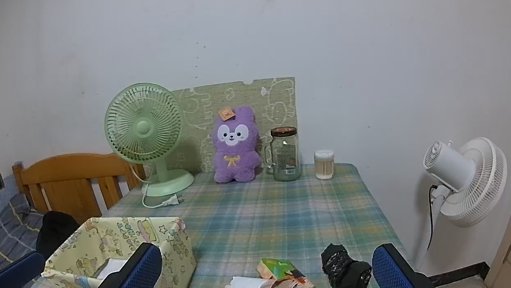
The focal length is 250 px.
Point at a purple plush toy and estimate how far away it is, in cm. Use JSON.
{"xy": [233, 136], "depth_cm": 71.5}
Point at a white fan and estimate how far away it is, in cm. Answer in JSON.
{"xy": [470, 175], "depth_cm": 56.7}
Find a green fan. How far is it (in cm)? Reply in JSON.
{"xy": [144, 121], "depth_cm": 57.9}
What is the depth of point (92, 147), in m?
0.84
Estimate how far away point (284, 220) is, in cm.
52.1
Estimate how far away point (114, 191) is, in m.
0.88
